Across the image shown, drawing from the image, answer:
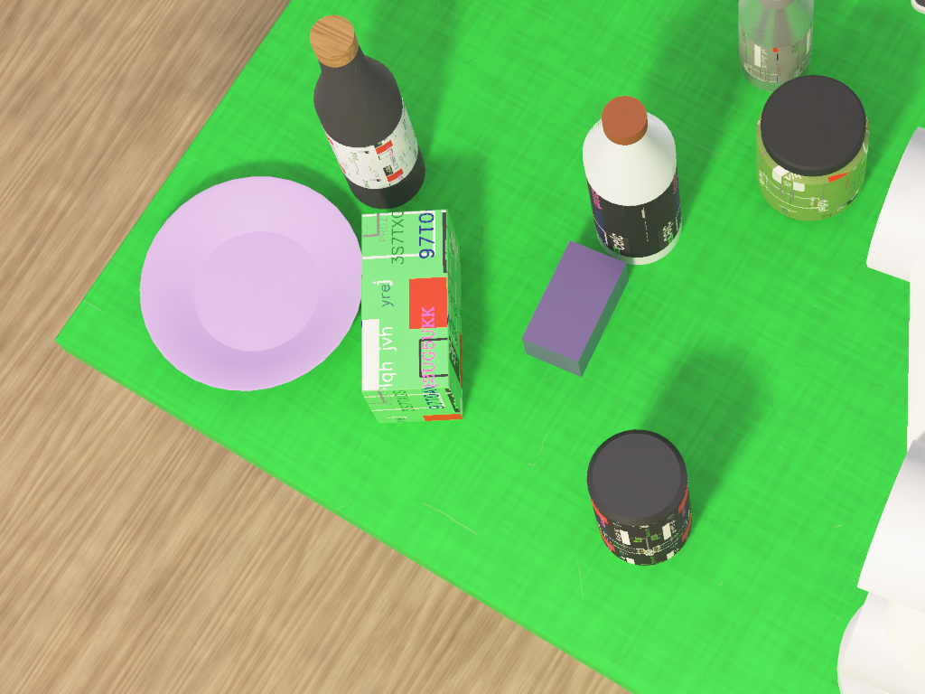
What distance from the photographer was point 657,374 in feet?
5.31

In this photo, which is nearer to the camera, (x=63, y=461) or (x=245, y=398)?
(x=245, y=398)

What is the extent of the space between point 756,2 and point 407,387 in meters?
0.37

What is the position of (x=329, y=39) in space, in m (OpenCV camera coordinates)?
(-0.088, -0.203, 1.479)

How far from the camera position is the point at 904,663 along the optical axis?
1.37 m

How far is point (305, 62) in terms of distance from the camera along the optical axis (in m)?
1.74

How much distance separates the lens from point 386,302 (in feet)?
5.18

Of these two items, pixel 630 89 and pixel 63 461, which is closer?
pixel 630 89

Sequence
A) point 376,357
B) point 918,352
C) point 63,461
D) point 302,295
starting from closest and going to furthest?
point 918,352 → point 376,357 → point 302,295 → point 63,461

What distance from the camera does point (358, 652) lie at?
2293 millimetres

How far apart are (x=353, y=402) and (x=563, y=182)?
228mm

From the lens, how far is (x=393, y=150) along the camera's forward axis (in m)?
1.60

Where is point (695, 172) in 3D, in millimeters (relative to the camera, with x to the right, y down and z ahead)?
(173, -130, 1666)

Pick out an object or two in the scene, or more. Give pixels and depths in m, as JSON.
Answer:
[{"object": "box", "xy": [411, 316], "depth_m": 1.573}, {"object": "block", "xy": [575, 308], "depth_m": 1.605}]

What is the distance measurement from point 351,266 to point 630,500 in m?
0.31

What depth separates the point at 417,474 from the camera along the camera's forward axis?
5.307 feet

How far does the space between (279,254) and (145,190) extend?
0.84 metres

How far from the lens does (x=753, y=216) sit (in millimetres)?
1649
